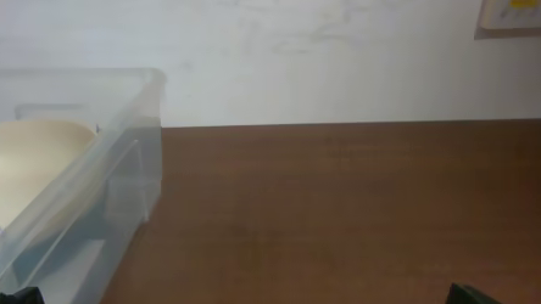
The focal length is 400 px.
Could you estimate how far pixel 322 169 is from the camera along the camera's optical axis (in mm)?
504

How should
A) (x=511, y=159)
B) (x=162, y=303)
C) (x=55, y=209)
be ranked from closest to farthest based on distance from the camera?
(x=55, y=209), (x=162, y=303), (x=511, y=159)

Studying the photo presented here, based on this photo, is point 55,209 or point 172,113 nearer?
point 55,209

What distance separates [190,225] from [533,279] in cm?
30.7

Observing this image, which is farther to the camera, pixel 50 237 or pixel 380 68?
pixel 380 68

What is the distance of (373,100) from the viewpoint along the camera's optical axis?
0.627m

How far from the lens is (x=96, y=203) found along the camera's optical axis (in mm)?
271

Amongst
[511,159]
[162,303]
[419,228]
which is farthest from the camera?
[511,159]

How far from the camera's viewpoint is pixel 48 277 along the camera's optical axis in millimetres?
215

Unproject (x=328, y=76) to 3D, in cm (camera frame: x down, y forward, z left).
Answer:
(-11.3, 60.4, -8.5)

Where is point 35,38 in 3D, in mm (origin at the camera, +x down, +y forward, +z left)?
(-165, 545, 339)

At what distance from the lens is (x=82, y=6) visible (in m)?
0.531

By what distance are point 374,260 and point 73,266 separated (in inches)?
9.84

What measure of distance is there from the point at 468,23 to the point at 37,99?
0.574m

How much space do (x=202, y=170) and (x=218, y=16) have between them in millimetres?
220

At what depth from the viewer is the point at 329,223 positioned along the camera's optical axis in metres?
0.406

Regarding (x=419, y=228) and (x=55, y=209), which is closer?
(x=55, y=209)

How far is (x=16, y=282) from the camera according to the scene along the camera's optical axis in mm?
176

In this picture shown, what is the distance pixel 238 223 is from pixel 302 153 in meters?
0.175

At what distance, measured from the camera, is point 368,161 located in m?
0.525

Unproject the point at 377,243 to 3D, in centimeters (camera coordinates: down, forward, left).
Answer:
(8.7, 38.0, -10.0)

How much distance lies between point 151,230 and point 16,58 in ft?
1.236

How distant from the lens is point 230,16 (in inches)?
21.78
